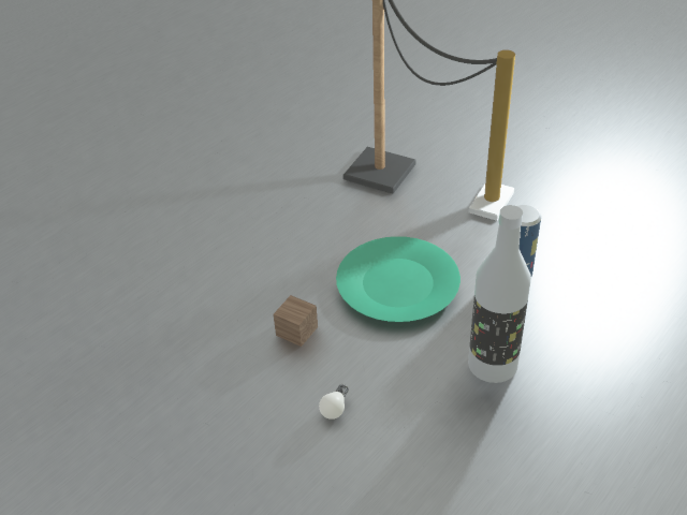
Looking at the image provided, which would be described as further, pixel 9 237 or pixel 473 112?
pixel 473 112

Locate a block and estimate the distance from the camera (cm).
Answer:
(295,320), 132.6 cm

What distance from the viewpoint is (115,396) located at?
4.233 feet

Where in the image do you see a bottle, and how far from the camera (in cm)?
(500, 304), 117.0 cm

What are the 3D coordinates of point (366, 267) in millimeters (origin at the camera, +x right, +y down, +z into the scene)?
(40, 18, 1475)

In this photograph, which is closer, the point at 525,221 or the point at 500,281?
the point at 500,281

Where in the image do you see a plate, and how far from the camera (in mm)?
[398,279], 1452 mm

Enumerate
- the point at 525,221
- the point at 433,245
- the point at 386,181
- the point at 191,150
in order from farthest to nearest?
the point at 191,150 → the point at 386,181 → the point at 433,245 → the point at 525,221

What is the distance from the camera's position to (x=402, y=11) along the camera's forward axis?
2.208 metres

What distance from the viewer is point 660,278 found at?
1435mm

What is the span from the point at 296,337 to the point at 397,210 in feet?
1.235

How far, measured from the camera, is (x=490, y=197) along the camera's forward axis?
1.577m

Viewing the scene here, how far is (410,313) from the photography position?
4.523 ft

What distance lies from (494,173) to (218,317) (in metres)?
0.558

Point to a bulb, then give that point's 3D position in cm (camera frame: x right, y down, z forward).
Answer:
[334,402], at (-1.3, 20.9, 122.1)

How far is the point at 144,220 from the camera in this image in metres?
1.604

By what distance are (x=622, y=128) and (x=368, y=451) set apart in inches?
37.87

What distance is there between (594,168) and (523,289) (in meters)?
0.607

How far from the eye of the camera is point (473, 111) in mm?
1842

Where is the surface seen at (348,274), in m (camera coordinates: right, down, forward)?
(0.008, 0.029, 1.454)

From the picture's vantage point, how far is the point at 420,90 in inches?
75.31
